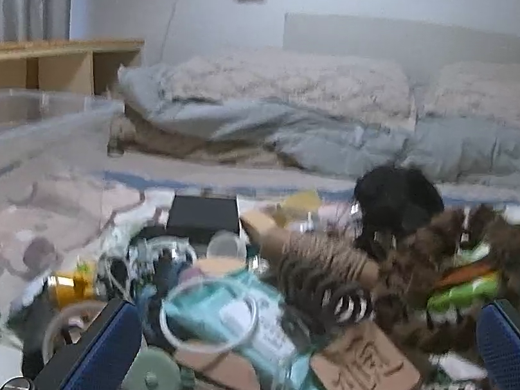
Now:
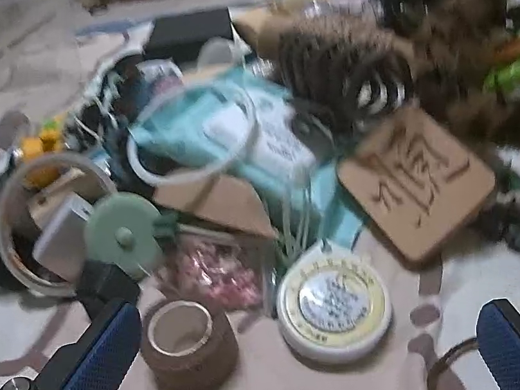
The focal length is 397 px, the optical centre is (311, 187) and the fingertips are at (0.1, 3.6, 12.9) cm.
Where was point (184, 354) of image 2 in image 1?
out of view
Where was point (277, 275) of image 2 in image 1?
out of view
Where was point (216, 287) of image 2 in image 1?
out of view
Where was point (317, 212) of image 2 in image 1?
[293, 386]
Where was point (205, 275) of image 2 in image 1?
out of view
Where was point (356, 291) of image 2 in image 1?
out of view
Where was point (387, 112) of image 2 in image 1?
[351, 322]
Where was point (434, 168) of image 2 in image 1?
[379, 366]
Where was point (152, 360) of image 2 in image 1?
out of view
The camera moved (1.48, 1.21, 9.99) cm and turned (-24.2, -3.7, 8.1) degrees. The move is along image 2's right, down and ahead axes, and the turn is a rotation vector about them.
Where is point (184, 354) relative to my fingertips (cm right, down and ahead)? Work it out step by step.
In image 1: out of view, so can't triangulate
Depth ≈ 14.6 cm
Right of the camera ≈ -5.2 cm
Down from the camera ≈ 6.8 cm
From the fingertips = (right, down, depth) − fingertips = (-5.2, 6.8, 14.6) − (0.1, 3.6, 12.9) = (-5.3, 3.2, 1.7) cm
Would the fingertips close on that exact spot? no
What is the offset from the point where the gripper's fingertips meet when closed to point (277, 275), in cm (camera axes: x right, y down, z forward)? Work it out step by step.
In image 1: out of view, so can't triangulate
Depth ≈ 19.4 cm
Right of the camera = (x − centre x) × depth / focal length = (277 − 311) × 19.4 / 397 = -1.7 cm
Down from the camera = (y − centre y) × depth / focal length = (275 − 187) × 19.4 / 397 = 4.3 cm
From the fingertips = (right, down, depth) − fingertips = (-1.7, 4.3, 19.4) − (0.1, 3.6, 12.9) = (-1.8, 0.7, 6.5) cm
Would the fingertips close on that exact spot? no
